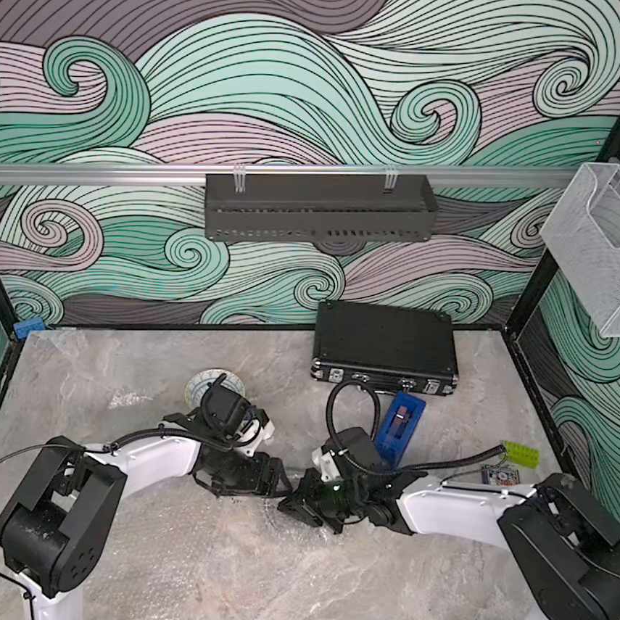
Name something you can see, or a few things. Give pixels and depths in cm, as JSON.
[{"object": "blue corner clip", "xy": [22, 330], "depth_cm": 124.4}, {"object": "black hard case", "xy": [349, 338], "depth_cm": 116.2}]
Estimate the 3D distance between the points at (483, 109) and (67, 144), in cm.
73.5
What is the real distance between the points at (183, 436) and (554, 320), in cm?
89.8
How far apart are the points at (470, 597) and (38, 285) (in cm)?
105.8
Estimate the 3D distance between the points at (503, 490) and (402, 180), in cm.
62.7
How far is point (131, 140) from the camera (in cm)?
94.7
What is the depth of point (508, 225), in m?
1.083
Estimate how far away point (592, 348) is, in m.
1.018
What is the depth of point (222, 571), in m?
0.872
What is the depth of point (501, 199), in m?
1.030
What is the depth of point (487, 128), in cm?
93.0
